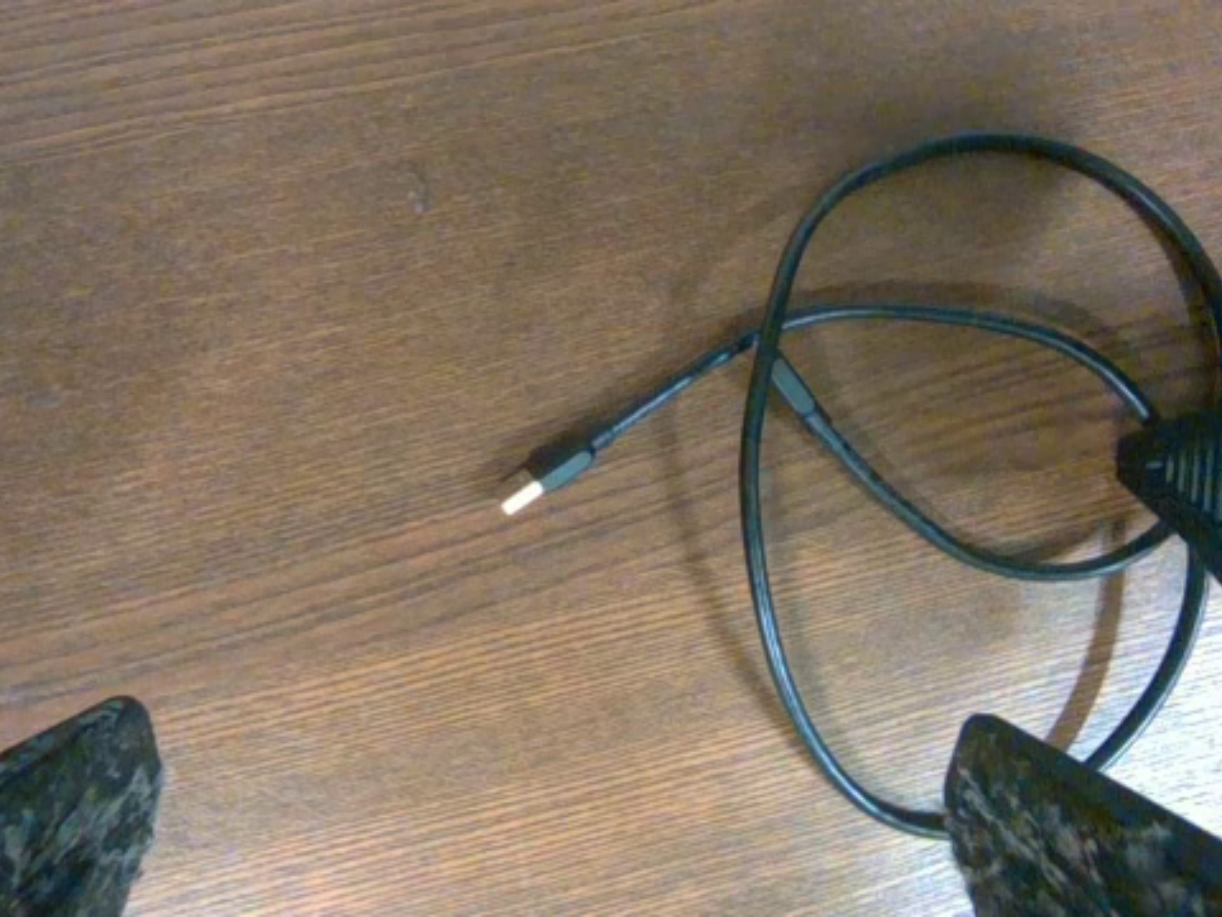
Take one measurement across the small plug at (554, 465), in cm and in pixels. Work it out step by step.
Physical span ≈ 2.9 cm
Endpoints: (507, 493), (589, 446)
Span in pixels = sqrt((589 - 507)^2 + (493 - 446)^2) = 95 px
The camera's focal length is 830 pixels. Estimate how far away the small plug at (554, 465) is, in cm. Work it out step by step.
Distance from the camera = focal length * physical span / span in pixels = 830 * 2.9 / 95 = 25.3 cm
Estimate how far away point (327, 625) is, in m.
0.25
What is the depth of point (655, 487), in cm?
25.8
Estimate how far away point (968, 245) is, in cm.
26.9
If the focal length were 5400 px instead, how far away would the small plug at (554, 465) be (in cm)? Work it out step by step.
Distance from the camera = focal length * physical span / span in pixels = 5400 * 2.9 / 95 = 164.8 cm
